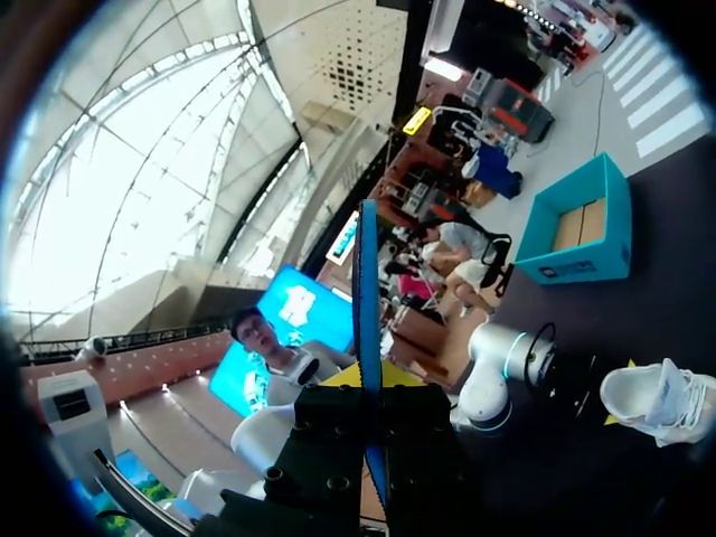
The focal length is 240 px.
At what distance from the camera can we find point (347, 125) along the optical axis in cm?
543.8

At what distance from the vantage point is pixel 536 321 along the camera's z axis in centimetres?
58.9

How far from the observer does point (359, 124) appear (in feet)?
18.436

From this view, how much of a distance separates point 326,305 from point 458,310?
89.55 inches

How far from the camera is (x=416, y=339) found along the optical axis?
306.4 cm

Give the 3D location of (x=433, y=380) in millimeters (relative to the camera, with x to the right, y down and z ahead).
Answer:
(521, 917, 1859)

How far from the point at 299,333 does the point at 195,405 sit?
94.58 inches

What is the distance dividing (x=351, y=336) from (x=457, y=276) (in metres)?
1.150

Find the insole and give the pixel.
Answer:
[368,291]

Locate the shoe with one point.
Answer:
(661, 403)

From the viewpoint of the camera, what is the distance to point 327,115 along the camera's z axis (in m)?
5.118

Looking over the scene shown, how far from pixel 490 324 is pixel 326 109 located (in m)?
6.658

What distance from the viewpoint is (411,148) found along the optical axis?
590.6 centimetres

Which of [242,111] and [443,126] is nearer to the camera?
[242,111]

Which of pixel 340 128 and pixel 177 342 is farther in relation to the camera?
pixel 340 128

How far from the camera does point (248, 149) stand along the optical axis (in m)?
4.139

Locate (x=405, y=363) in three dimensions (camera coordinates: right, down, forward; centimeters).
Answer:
(36.4, 99.6, 253.5)

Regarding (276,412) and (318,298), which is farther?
(318,298)

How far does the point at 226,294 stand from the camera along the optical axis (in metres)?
5.206
